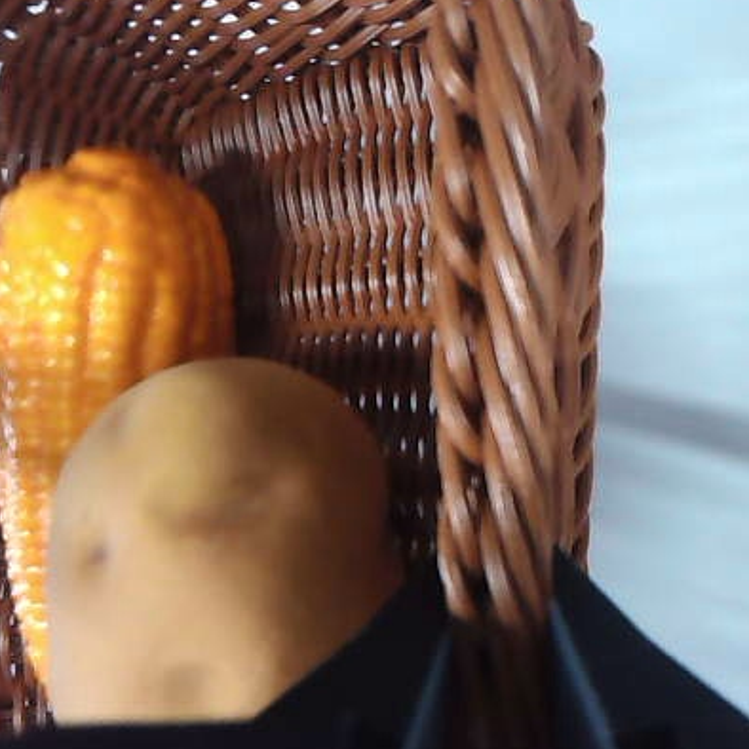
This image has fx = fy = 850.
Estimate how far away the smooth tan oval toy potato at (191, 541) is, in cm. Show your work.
True size ~ 6.0 cm
Edges: (50, 541), (390, 541)
Apparent size = 390 - 50 = 340 px
Depth = focal length * true size / apparent size = 850 * 6.0 / 340 = 15.0 cm
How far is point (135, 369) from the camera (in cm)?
18.9
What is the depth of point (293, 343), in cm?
21.4
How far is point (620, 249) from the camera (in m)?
0.256
